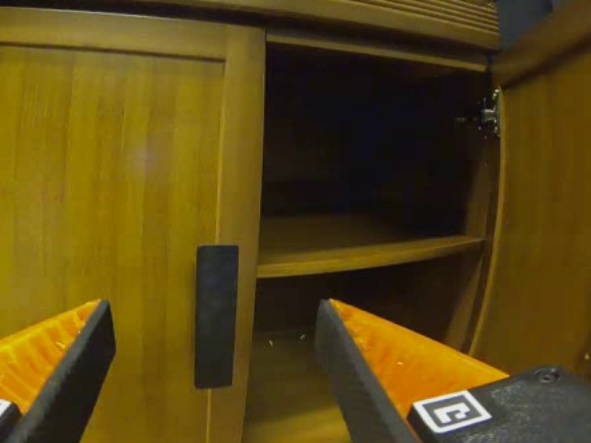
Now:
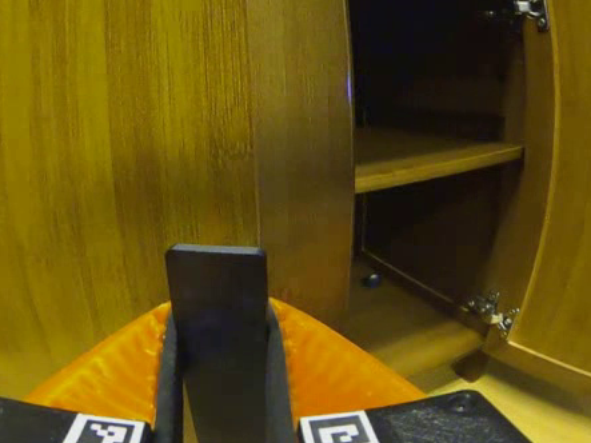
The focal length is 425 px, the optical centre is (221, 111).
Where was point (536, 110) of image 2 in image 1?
[494, 207]
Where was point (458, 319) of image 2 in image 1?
hidden
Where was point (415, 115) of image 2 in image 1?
[390, 206]
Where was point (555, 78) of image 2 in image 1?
[512, 179]
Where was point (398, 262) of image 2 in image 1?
hidden
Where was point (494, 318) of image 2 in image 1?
hidden
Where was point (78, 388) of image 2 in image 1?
on the gripper
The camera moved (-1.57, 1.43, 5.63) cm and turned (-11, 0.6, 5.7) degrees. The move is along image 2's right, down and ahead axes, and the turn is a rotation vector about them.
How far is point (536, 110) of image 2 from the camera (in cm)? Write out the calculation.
Match in image 1: (494, 207)
Lens distortion: too large to triangulate
Depth ≈ 32.5 cm
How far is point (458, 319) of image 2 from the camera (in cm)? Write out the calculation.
Match in image 1: hidden, so can't triangulate
Depth ≈ 45.4 cm
